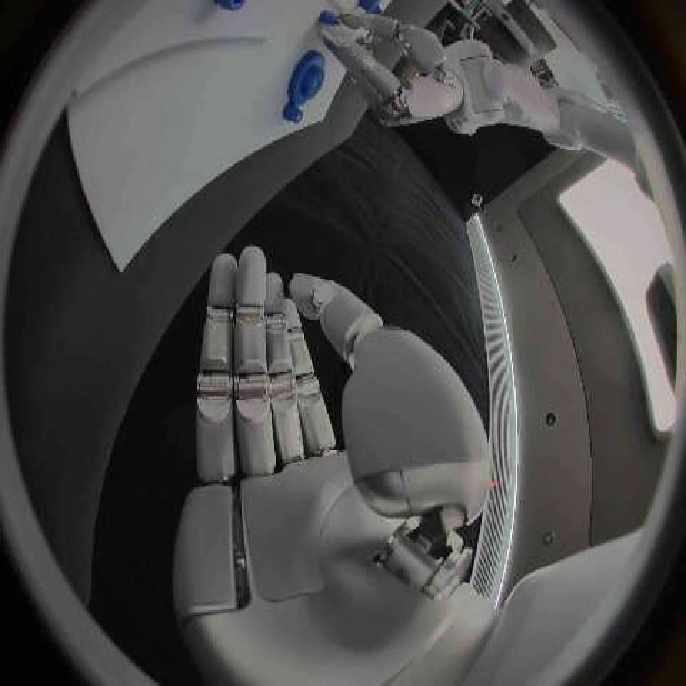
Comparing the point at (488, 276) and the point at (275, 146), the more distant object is the point at (488, 276).
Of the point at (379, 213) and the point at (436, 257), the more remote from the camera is the point at (436, 257).
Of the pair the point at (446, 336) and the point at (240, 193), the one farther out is the point at (446, 336).
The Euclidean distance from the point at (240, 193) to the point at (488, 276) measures 270 centimeters.
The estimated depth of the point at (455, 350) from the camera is 120 centimeters.
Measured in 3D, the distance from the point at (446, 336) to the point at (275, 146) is 128 centimeters.
